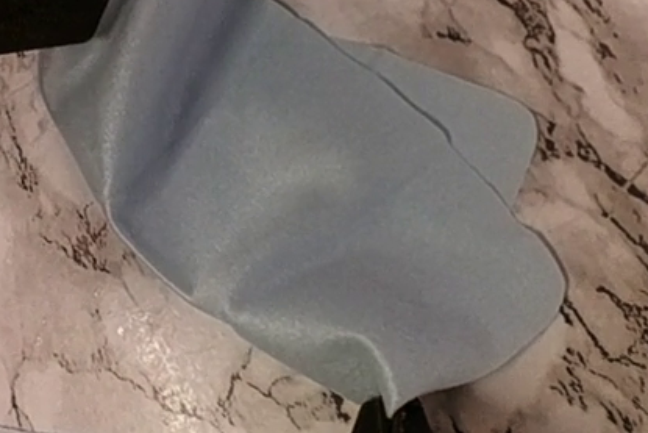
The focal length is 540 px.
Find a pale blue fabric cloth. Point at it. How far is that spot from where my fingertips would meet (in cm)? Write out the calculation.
Where the fingertips would meet: at (389, 424), depth ≈ 9.4 cm
Pale blue fabric cloth: at (269, 161), depth ≈ 11.5 cm
Ahead = object depth - fingertip depth = 11.5 - 9.4 = 2.1 cm
Right of the fingertips ≈ -2.6 cm
Down from the fingertips ≈ -4.9 cm
Straight-line distance = sqrt(ahead^2 + right^2 + down^2) = sqrt(2.1^2 + (-2.6)^2 + (-4.9)^2) = 5.9 cm
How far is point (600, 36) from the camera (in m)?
0.12
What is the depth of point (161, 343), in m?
0.11
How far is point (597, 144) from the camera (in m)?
0.11
